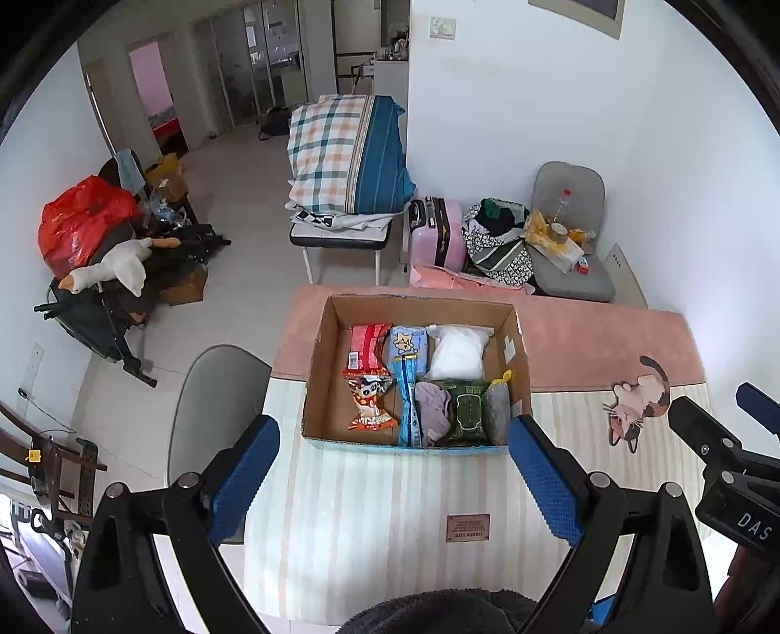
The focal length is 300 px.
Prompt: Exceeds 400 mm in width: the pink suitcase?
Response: no

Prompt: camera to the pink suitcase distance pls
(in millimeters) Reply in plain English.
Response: About 1142 mm.

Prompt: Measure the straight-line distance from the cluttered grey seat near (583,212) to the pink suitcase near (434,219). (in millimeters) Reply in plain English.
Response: Around 718 mm.

